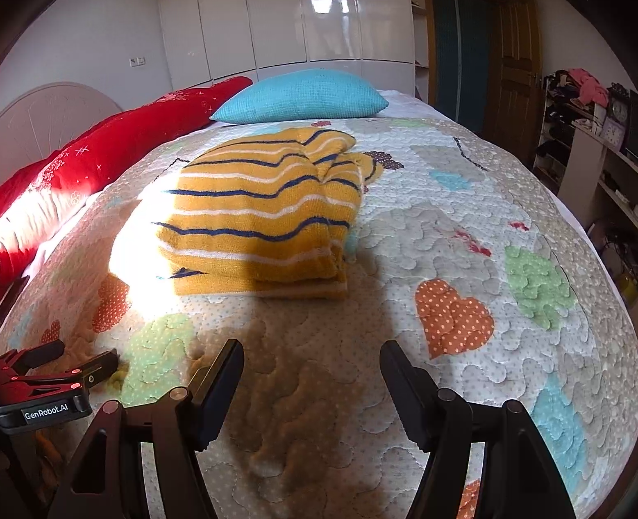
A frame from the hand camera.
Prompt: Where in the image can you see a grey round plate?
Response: No grey round plate in view, so I can't say.

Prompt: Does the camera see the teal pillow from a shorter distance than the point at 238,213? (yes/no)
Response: No.

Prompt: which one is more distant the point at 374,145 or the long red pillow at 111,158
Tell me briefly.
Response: The long red pillow at 111,158, by depth.

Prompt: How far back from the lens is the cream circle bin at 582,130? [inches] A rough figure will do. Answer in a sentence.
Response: The camera can't see the cream circle bin from here.

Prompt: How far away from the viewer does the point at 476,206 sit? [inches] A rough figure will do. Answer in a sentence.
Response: Its depth is about 9 inches.

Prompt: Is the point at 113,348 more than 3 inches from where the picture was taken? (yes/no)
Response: Yes.

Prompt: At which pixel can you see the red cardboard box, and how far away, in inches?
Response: There isn't a red cardboard box in this view.

